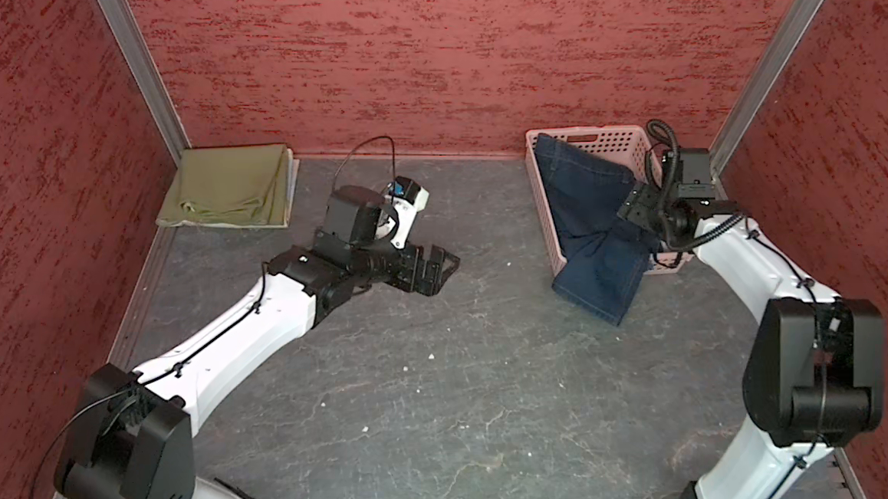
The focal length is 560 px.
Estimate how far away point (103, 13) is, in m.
0.97
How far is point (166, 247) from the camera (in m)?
1.11
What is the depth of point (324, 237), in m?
0.65
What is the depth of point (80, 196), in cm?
90.4
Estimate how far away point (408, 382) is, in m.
0.91
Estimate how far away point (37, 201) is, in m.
0.80
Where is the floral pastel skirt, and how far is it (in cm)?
(293, 165), 121.4 cm
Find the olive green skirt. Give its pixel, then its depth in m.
(236, 185), 1.104 m
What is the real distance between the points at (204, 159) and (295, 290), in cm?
71.7
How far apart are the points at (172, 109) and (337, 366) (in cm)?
65.7
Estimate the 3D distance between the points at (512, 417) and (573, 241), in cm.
32.2
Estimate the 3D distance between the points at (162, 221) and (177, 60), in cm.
31.4
